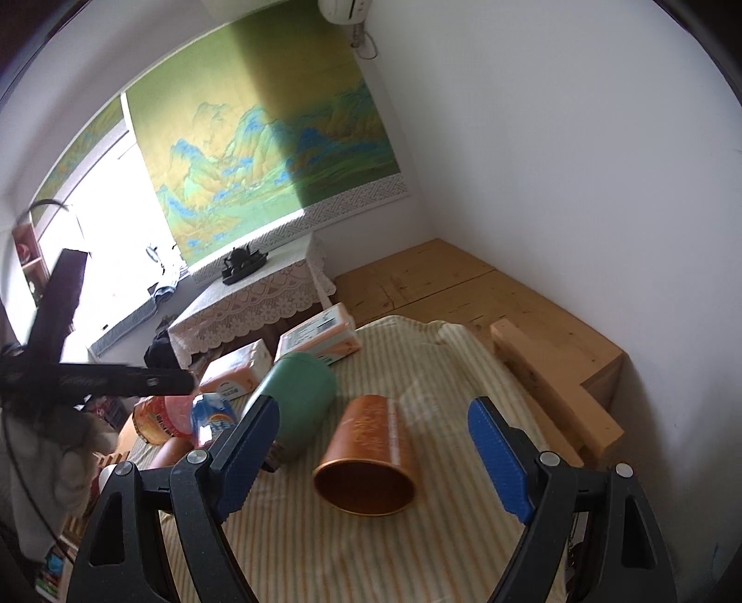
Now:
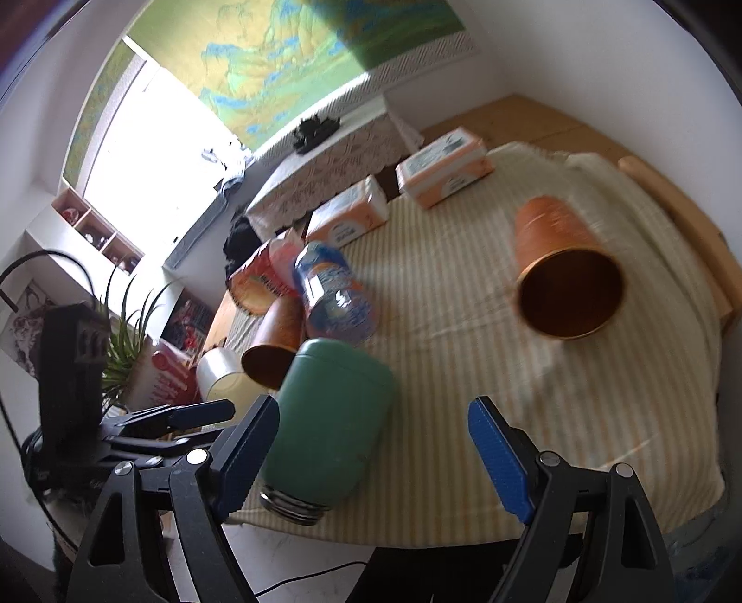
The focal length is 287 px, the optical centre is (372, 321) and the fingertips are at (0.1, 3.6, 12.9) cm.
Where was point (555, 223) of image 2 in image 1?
[355, 430]
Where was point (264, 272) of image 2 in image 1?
[159, 413]
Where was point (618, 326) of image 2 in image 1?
[420, 509]
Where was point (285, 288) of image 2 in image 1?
[175, 431]
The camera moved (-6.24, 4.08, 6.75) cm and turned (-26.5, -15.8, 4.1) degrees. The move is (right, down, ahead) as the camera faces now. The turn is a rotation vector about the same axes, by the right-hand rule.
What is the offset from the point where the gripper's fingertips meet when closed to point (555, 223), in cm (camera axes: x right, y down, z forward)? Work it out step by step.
Same point in image 1: (355, 430)
Lens distortion: too large to triangulate
Depth by eye ≈ 13.7 cm
Right of the camera ≈ 10.8 cm
Down from the camera ≈ -5.8 cm
Offset = (right, down, depth) − fingertips = (10.8, -5.8, 13.7) − (0.1, 3.6, 12.9) = (10.7, -9.4, 0.8) cm
Between the fingers? no
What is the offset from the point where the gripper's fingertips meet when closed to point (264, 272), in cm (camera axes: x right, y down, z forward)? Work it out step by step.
Same point in image 1: (159, 413)
Lens distortion: too large to triangulate
Depth by eye ≈ 33.6 cm
Right of the camera ≈ -13.5 cm
Down from the camera ≈ -6.1 cm
Offset = (right, down, depth) − fingertips = (-13.5, -6.1, 33.6) − (0.1, 3.6, 12.9) = (-13.6, -9.7, 20.7) cm
Between the fingers? no
